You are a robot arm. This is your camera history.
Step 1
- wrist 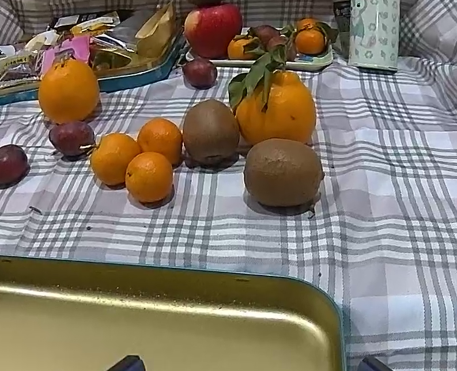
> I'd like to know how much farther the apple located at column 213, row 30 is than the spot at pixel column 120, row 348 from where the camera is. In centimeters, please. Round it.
26 cm
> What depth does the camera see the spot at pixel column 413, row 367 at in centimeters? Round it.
24 cm
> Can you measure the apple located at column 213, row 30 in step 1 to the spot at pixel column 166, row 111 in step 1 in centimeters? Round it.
14 cm
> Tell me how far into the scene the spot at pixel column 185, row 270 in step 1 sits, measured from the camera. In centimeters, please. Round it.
27 cm
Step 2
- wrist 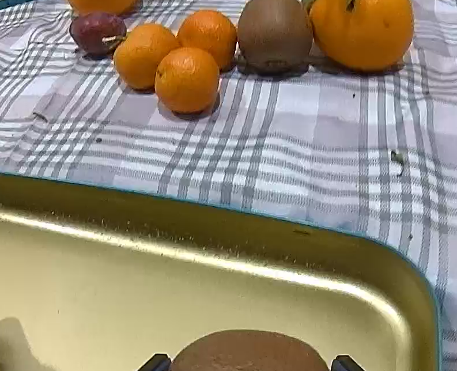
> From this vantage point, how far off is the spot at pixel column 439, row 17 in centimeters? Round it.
34 cm
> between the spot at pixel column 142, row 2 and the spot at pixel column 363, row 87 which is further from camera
The spot at pixel column 142, row 2
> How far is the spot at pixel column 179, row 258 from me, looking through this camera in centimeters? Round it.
21 cm
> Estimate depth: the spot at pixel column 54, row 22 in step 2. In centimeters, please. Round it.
38 cm
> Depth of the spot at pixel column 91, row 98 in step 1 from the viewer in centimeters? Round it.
44 cm
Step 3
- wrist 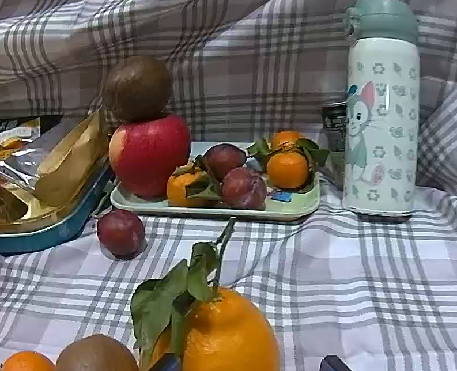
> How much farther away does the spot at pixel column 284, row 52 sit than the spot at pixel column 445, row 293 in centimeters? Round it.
14 cm
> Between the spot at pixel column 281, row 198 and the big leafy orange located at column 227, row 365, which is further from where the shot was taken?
The spot at pixel column 281, row 198
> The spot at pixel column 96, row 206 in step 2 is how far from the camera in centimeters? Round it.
21 cm
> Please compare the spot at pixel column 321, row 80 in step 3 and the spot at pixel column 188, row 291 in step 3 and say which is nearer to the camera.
The spot at pixel column 188, row 291 in step 3
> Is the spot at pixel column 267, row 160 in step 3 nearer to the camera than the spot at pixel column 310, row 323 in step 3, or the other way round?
The spot at pixel column 310, row 323 in step 3
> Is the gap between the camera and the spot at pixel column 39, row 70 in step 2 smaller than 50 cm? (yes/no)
Yes
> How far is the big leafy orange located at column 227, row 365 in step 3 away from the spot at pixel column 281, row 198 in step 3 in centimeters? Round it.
23 cm
